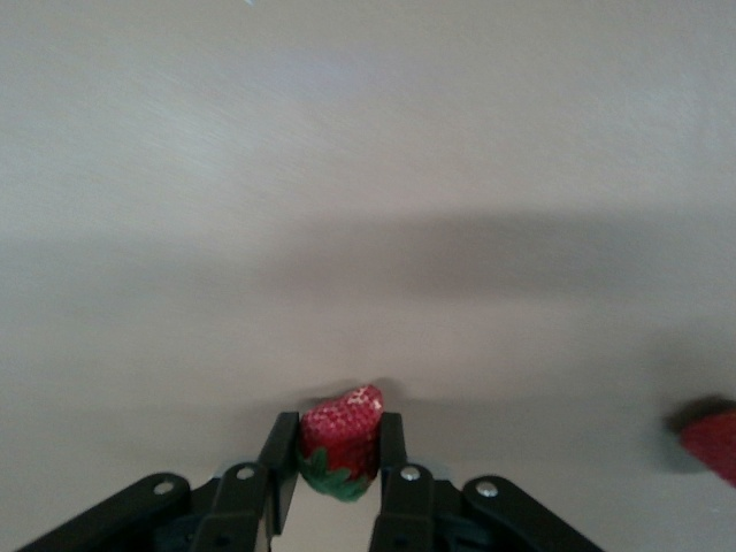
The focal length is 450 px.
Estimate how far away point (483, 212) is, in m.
0.155
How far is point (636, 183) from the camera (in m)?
0.151
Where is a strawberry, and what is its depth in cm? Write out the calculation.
Location: (338, 431)
Edge pixels: (334, 496), (342, 395)
Size in the image = √((342 - 334)² + (496 - 395)²) = 101 px
Real size ≈ 3.2 cm
Depth = focal length · real size / size in the image = 450 · 3.2 / 101 = 14.3 cm
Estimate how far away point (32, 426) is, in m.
0.177
